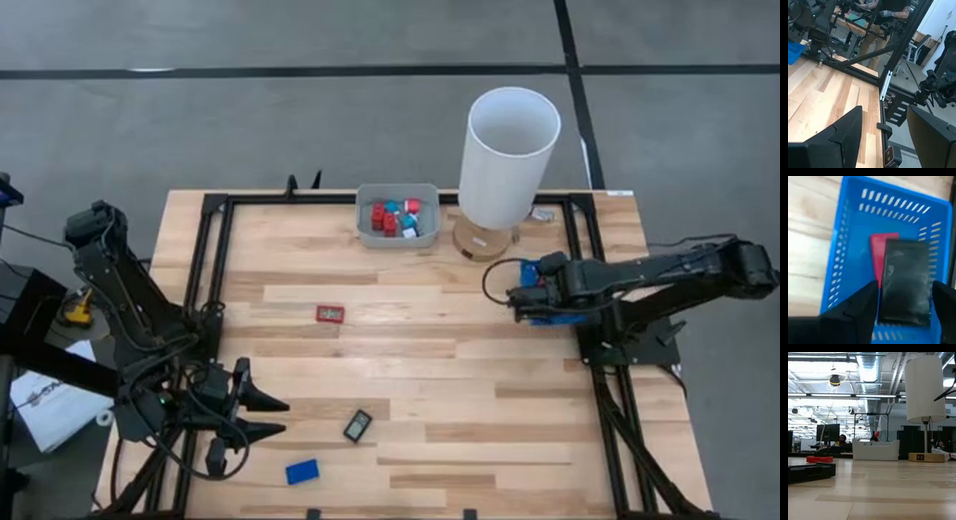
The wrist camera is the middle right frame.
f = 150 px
the tray at (x=847, y=246) depth (inches): 7
the tray at (x=847, y=246) side relative to gripper (left/right): left
